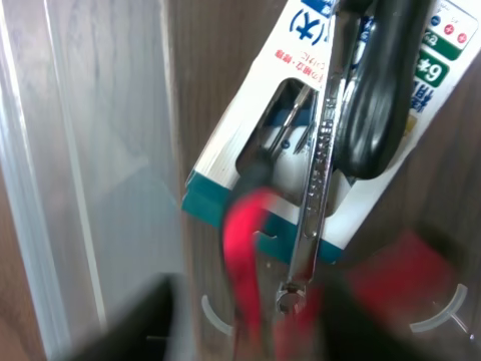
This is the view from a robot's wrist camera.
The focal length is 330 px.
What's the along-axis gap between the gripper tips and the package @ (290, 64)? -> 56 mm.
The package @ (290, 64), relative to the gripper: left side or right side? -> Right.
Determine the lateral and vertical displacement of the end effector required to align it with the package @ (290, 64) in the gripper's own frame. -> 18 mm right, then 60 mm up.
